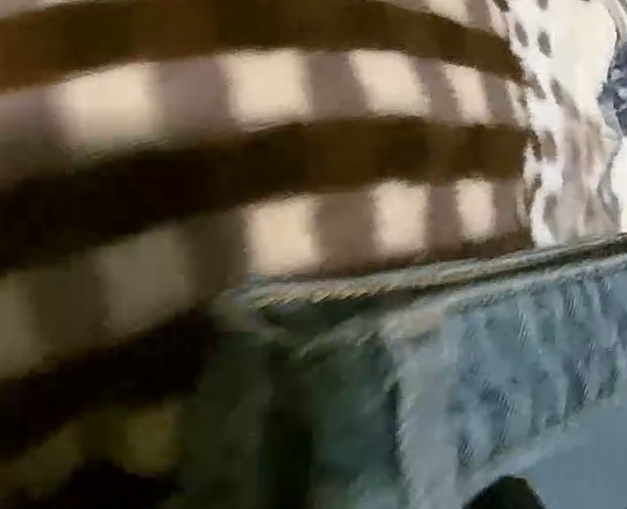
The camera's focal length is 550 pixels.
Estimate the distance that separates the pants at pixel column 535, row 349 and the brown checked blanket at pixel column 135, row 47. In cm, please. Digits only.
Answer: 10.0
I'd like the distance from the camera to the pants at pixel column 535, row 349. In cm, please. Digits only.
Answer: 10.6
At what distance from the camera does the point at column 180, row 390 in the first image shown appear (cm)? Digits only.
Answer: 9.3
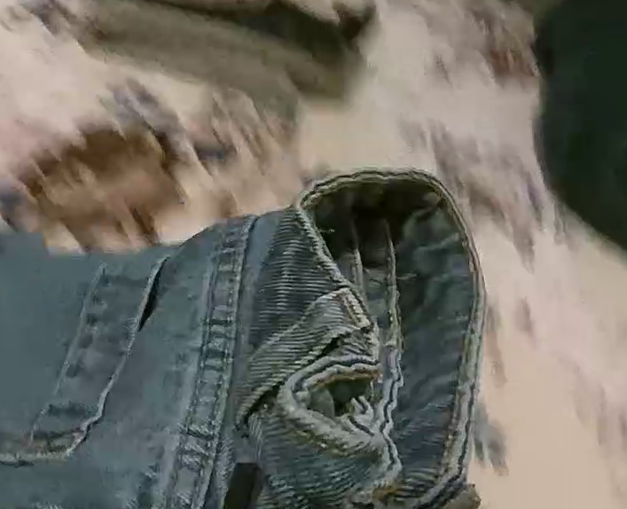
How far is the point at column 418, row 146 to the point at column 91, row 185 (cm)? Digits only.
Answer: 37.6
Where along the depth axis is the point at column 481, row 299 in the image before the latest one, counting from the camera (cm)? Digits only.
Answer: 9.7
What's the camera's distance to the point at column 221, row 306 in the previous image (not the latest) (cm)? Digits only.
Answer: 9.4
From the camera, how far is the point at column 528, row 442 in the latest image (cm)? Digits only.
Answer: 36.6
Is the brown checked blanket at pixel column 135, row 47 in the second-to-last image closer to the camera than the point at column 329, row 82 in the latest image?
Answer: Yep
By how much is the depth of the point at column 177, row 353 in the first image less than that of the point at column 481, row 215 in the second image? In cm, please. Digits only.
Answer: 46.8
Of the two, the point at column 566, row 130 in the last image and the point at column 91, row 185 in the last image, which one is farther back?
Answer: point at column 566, row 130 in the last image
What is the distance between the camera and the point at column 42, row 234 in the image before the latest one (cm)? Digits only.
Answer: 8.4
